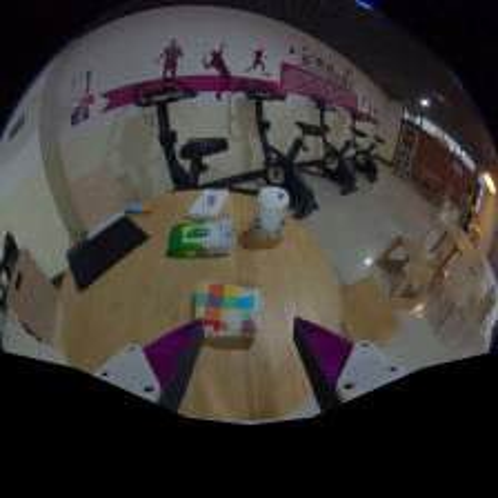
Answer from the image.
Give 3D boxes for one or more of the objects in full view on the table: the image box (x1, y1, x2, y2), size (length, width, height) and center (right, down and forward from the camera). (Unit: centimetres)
1. green wet wipes pack: [167, 218, 236, 258], [19.8, 11.1, 4.9], [-14.4, -2.9, 57.4] cm

